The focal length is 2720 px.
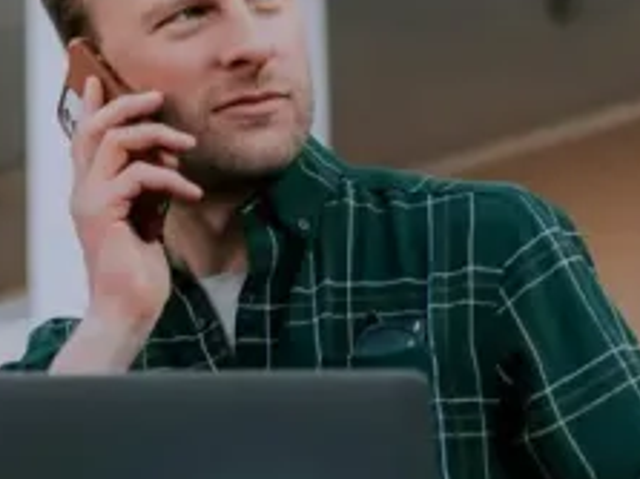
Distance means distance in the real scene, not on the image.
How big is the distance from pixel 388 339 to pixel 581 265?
0.13m

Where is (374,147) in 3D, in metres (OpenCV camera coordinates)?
(0.15, -0.25, 7.47)

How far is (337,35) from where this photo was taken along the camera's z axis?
259 inches

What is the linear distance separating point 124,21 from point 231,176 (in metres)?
0.13

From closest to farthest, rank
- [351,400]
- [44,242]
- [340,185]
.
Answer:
[351,400] → [340,185] → [44,242]

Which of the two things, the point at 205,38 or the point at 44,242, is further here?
the point at 44,242

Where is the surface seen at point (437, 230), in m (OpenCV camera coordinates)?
(0.07, -0.01, 1.70)

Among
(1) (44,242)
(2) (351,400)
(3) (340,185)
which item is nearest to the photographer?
(2) (351,400)

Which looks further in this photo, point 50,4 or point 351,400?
point 50,4

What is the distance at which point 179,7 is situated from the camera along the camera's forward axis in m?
1.76

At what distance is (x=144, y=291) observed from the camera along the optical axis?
173 cm

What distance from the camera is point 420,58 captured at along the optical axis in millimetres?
6735

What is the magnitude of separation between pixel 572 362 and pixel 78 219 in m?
0.38

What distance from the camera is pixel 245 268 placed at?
5.77 ft

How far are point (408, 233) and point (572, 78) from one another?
5308 millimetres

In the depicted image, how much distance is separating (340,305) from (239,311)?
7 centimetres

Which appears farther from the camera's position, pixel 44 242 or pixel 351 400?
pixel 44 242

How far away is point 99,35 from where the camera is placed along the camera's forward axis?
5.98 ft

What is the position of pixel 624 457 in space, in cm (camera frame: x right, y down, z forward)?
(18, 13, 157)

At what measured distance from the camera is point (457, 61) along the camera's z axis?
6781 mm

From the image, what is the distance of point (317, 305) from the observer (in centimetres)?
171

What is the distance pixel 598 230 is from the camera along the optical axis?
287 inches

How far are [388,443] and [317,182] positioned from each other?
30cm
